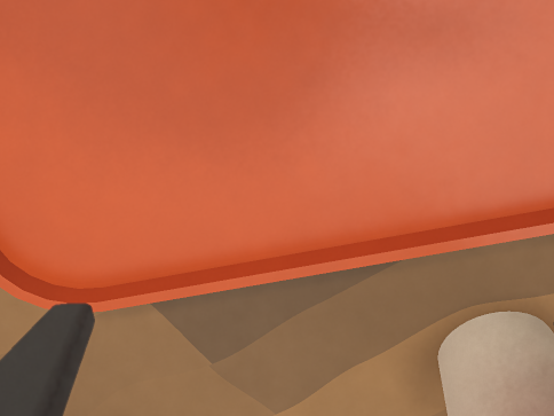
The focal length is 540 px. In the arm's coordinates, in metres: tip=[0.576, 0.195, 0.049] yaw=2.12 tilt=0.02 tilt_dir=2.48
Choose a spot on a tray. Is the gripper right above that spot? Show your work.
Tray: pixel (272, 67)
Going straight down, the gripper lands at: (298, 85)
Gap right in the picture ≈ -0.008 m
Gap up in the picture ≈ 0.007 m
Picture right, in the arm's axes = (cos(yaw), sin(yaw)) = (cos(2.12), sin(2.12)) = (-0.522, 0.853)
Picture up, in the arm's axes = (-sin(yaw), cos(yaw)) = (-0.853, -0.522)
Move = gap right * picture right + gap up * picture up = -0.008 * (-0.522, 0.853) + 0.007 * (-0.853, -0.522) = (-0.002, -0.010) m
Target = tip + move = (0.576, 0.195) + (-0.002, -0.010) = (0.574, 0.185) m
Length of the move = sqrt((-0.002)^2 + (-0.010)^2) = 0.010 m
Lined up (within 0.02 m)? 0.010 < 0.02, so yes
